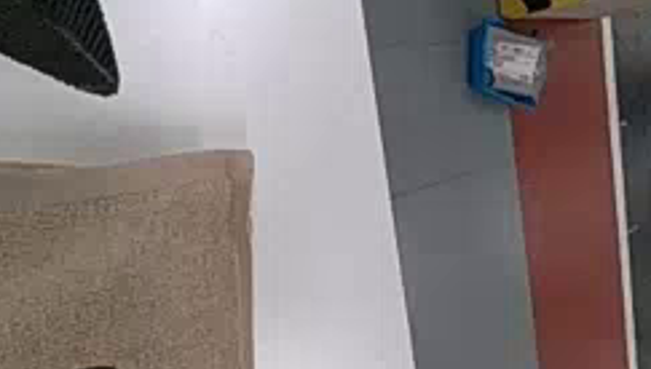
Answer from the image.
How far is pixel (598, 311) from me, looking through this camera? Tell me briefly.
The distance between the lens and pixel (598, 311) is 243.1 cm.
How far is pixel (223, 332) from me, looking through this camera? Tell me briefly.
The distance between the lens and pixel (223, 332) is 29.3 cm.
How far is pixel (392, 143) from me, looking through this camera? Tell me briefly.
The distance between the lens and pixel (392, 143) is 161.8 cm.
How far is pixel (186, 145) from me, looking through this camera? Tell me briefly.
The distance between the lens and pixel (186, 145) is 29.7 cm.
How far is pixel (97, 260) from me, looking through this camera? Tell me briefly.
The distance between the lens and pixel (97, 260) is 25.3 cm.
